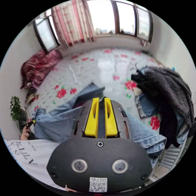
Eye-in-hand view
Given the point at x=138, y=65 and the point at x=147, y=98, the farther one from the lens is the point at x=138, y=65.
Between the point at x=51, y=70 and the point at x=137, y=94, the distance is 69.2in.
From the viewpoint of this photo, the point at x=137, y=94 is 18.1in away.
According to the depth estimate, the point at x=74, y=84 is 25.2in from the camera.
